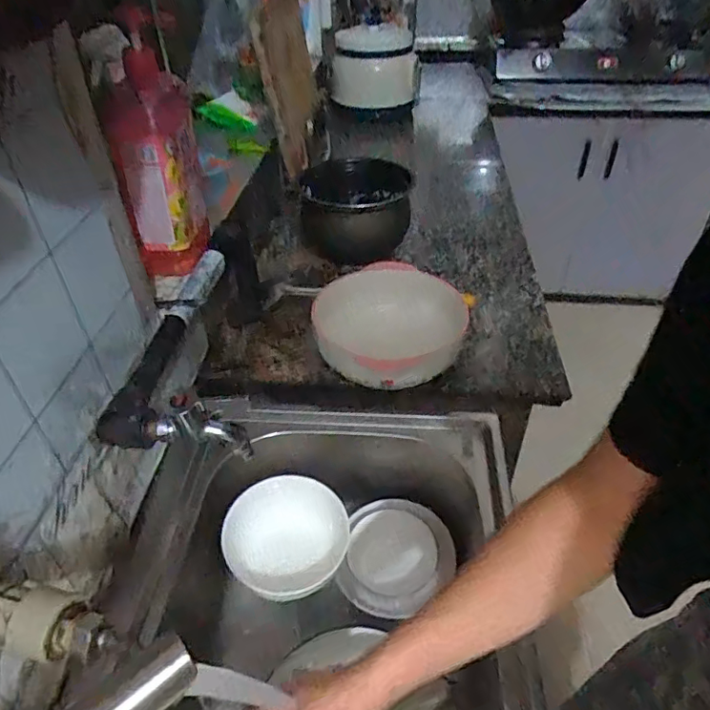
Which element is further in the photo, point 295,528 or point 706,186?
point 706,186

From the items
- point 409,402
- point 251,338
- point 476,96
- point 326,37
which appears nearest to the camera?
point 409,402

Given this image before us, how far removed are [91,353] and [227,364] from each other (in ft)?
0.86

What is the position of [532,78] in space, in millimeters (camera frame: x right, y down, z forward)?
(575, -897, 1742)

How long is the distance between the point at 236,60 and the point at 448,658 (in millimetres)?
1238

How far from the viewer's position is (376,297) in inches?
29.70

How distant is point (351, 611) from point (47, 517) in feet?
1.26

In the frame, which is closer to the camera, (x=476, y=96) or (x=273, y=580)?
(x=273, y=580)

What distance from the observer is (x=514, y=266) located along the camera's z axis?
36.22 inches

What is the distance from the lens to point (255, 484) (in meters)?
0.61

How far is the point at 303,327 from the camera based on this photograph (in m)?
0.79

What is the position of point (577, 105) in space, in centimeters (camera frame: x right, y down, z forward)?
(71.2, -79.8, 171.4)

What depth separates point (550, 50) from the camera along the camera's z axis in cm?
175.2

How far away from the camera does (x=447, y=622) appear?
1.267ft

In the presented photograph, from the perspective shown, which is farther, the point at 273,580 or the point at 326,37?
the point at 326,37

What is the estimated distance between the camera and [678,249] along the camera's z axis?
73.62 inches

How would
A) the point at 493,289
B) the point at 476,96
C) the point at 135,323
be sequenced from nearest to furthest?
the point at 135,323
the point at 493,289
the point at 476,96

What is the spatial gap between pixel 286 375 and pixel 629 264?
5.279 feet

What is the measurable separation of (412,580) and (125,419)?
0.41m

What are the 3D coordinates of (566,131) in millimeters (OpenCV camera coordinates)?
(673, -712, 1706)

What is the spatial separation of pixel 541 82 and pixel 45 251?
1.76 metres

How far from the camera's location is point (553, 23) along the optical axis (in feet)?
5.79

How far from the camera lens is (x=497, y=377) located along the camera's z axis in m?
0.71
